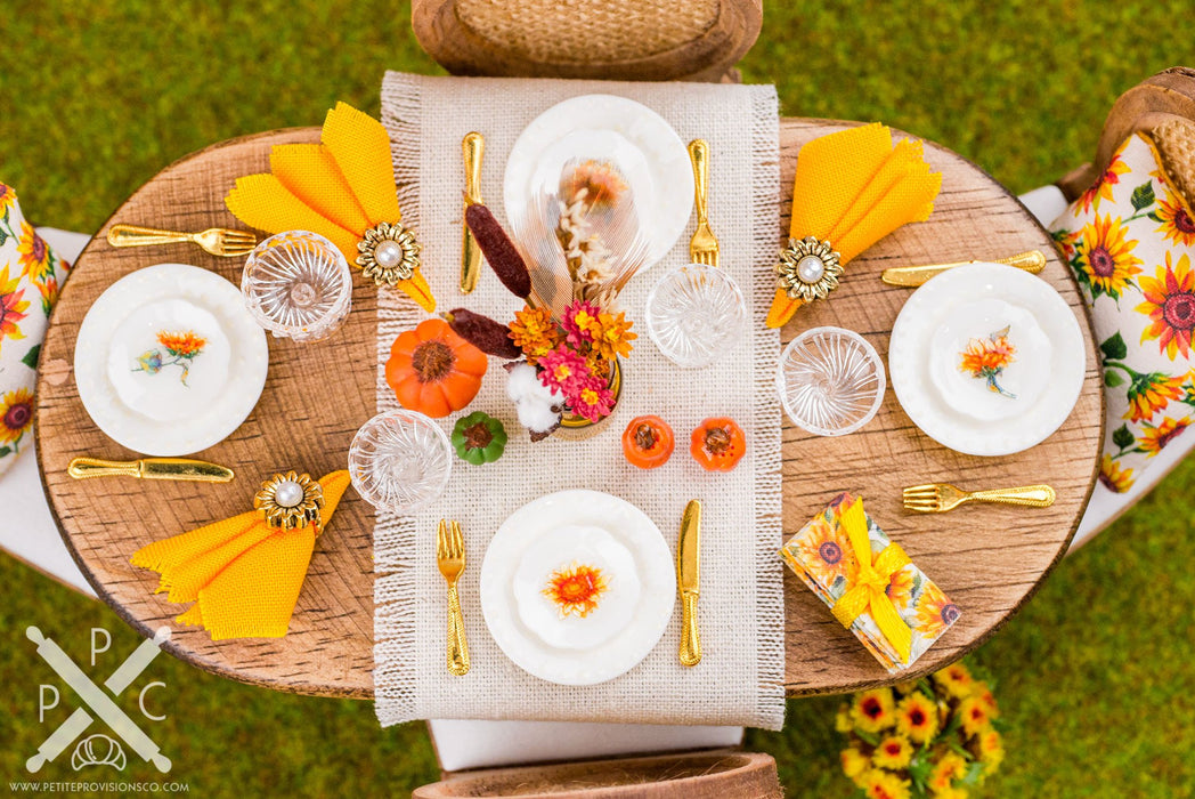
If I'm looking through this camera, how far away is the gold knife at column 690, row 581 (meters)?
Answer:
0.146
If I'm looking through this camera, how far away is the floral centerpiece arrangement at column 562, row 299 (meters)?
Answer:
0.132
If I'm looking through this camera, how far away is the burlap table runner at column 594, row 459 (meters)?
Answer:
0.149
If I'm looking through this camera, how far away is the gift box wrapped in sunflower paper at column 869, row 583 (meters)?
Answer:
0.142
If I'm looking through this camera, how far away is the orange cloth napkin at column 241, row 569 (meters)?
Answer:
0.145
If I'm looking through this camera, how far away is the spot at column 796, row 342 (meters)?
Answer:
0.148
